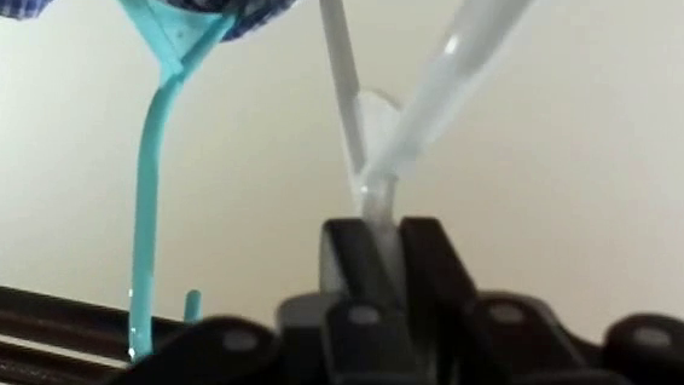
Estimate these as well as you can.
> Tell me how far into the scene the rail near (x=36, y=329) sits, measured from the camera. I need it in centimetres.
28.7cm
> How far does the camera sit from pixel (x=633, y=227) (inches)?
78.2in
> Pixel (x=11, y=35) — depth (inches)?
85.7in
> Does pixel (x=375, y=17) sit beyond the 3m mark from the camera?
No
